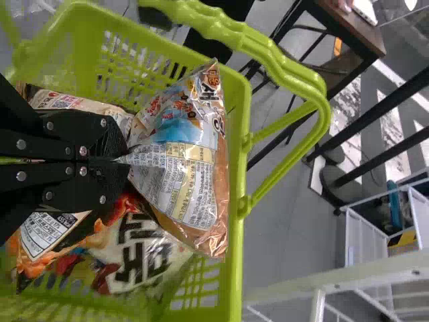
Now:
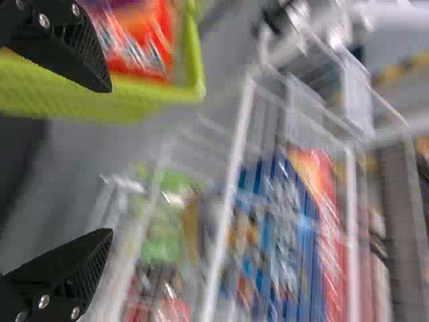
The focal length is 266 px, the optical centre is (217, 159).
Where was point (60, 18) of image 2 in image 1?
on the gripper
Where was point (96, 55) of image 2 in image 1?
moved
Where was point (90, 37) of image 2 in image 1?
moved
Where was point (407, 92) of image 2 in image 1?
out of view
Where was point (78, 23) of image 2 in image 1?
on the gripper
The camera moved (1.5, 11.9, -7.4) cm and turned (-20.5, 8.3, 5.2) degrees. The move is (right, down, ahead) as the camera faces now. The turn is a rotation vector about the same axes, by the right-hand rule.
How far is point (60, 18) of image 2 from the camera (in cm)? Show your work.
Same point in image 1: it moves with the camera, so can't triangulate
Depth by eye ≈ 10.8 cm
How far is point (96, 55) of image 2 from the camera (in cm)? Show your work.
Same point in image 1: it moved, so can't triangulate
Depth by eye ≈ 13.4 cm
